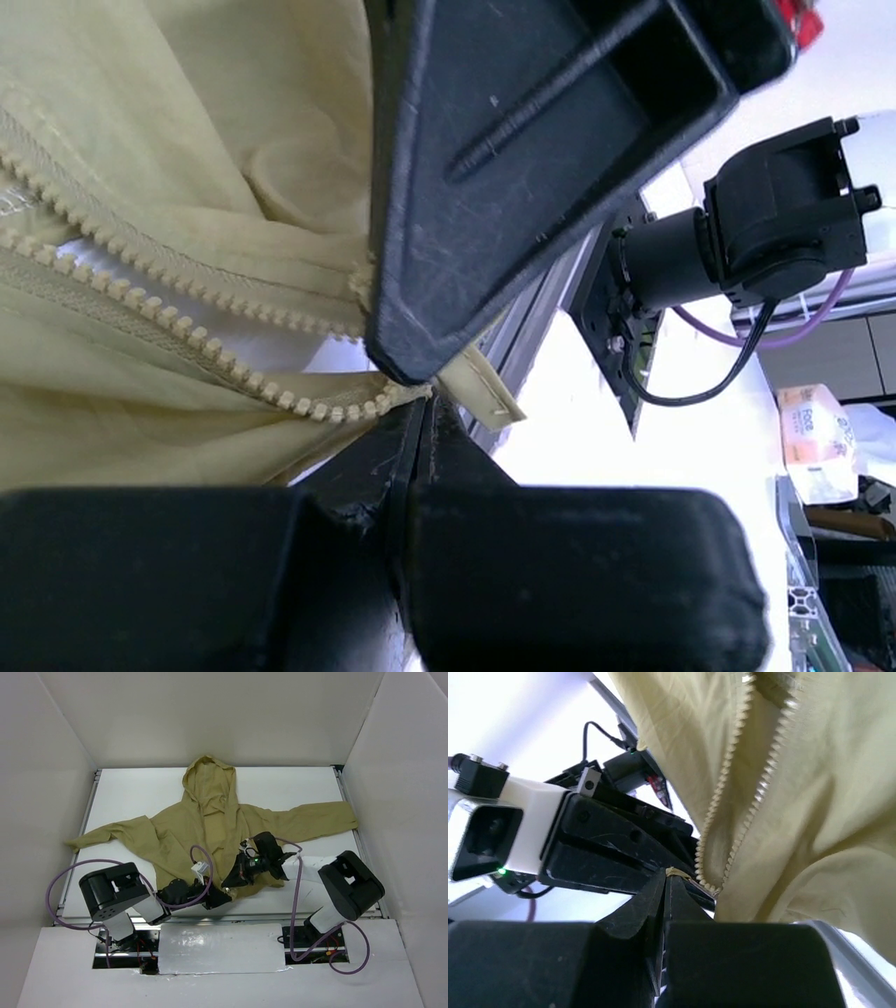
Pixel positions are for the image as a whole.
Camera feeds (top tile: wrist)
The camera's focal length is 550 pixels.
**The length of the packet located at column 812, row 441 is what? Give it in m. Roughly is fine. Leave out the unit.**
0.16

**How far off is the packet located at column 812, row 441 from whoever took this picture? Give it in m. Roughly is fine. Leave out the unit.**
0.73

